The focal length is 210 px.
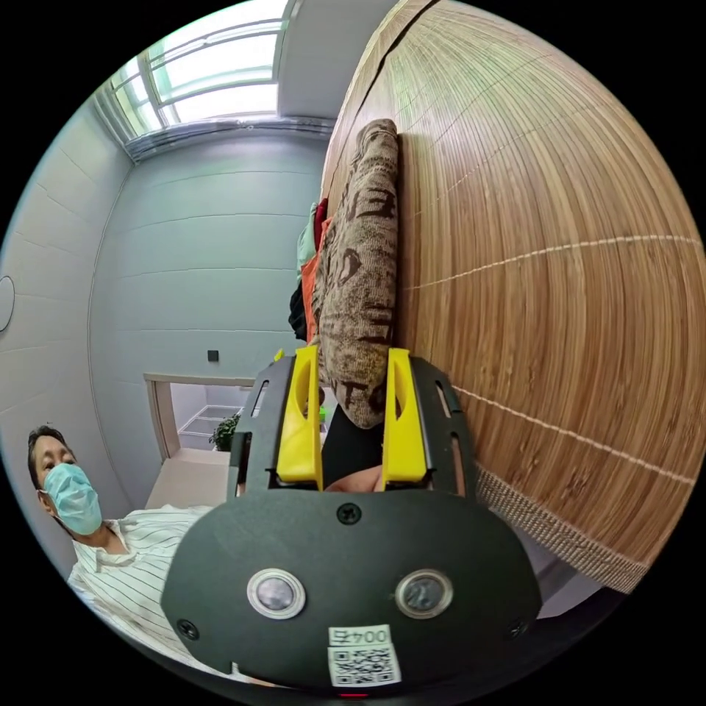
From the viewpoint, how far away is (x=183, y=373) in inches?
59.78

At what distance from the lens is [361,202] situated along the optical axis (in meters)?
0.178

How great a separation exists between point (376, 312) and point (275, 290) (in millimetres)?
1744

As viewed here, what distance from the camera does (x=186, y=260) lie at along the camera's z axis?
53.35 inches

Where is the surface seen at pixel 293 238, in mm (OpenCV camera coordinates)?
(-568, -1088, 1615)

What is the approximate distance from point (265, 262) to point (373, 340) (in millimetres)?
1836

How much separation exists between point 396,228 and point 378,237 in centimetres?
2.7

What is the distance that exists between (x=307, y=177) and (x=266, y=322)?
149.8 centimetres

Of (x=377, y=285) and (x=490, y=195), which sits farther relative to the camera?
(x=377, y=285)

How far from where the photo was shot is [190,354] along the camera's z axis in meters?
1.518

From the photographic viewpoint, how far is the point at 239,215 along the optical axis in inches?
56.43

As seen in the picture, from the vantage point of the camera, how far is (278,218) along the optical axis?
1.540 metres

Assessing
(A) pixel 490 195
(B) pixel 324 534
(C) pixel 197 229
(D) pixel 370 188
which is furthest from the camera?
(C) pixel 197 229

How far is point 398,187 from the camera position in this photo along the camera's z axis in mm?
183

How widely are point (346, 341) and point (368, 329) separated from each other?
0.022 meters

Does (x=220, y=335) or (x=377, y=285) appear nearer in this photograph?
(x=377, y=285)

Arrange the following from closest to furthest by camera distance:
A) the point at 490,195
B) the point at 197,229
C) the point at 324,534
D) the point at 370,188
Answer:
the point at 324,534 → the point at 490,195 → the point at 370,188 → the point at 197,229

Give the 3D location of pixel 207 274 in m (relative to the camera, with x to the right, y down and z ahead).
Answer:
(-1.315, -0.754, 1.454)

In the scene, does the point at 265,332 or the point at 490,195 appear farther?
the point at 265,332

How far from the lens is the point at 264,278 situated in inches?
63.56

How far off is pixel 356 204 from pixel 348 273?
8.5cm

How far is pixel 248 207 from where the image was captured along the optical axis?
1440 millimetres

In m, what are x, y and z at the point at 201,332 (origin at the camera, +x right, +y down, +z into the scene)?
(-1.383, -0.250, 1.523)
